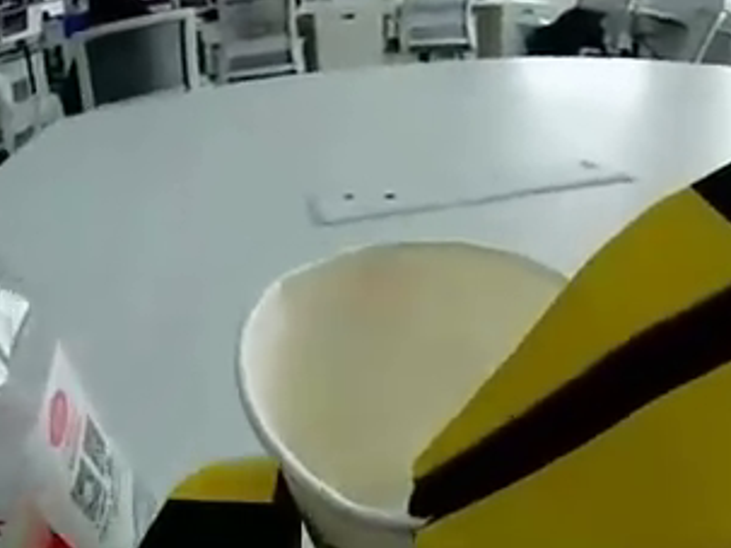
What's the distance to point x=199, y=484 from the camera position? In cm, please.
Point x=199, y=484 sits about 9.4 cm away.

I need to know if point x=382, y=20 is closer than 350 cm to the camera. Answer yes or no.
yes

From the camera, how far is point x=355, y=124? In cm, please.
I'd say 59.0 cm.

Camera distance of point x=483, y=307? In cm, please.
Estimated at 11.4 cm.

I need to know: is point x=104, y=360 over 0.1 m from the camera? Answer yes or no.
yes

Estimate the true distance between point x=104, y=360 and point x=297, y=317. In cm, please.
Best guess: 21.0 cm.

